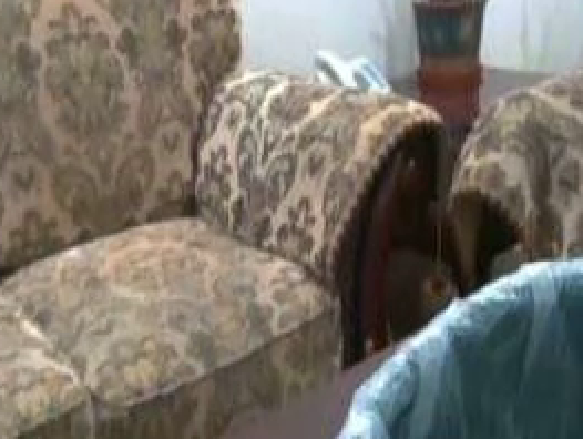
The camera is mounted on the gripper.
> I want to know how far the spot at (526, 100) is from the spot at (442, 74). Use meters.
1.12m or so.
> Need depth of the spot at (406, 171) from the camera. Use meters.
Roughly 1.57m.
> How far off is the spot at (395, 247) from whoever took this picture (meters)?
1.62m.
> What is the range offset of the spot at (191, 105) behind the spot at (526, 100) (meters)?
Estimated 0.44m.
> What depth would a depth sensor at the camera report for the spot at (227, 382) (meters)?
Depth: 1.31m.
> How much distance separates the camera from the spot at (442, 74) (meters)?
Roughly 2.56m from the viewpoint.
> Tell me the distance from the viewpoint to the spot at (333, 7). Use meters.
Close to 2.59m.
